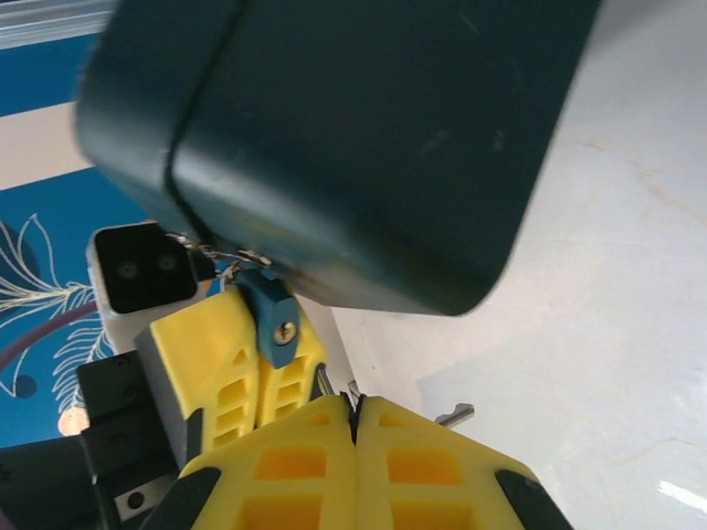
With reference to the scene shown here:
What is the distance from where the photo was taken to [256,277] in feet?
0.447

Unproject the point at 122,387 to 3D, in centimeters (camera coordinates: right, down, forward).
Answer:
(-9.4, 5.1, 17.7)

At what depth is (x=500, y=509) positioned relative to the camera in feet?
0.179

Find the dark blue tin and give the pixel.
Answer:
(354, 133)

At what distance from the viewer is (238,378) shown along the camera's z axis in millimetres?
139

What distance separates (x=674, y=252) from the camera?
0.129 meters

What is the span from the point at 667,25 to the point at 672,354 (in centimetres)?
9.9

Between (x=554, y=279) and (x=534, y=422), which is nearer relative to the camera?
(x=554, y=279)

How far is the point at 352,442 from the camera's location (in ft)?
0.234

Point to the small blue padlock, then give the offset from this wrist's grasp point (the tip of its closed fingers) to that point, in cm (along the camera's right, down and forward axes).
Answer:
[268,313], offset (-2.6, -1.9, 3.7)

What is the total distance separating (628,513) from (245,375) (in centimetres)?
17.8

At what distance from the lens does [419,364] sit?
0.386 m

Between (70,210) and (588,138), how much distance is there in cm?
75.0

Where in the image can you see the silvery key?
[455,415]

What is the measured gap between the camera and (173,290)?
212 mm

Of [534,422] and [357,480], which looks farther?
[534,422]

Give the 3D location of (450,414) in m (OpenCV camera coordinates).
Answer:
(0.080, 0.122, 0.346)

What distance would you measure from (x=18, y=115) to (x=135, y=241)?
0.657 metres

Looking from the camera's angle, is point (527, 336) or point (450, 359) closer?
point (527, 336)

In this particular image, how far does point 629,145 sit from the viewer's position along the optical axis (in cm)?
13.1
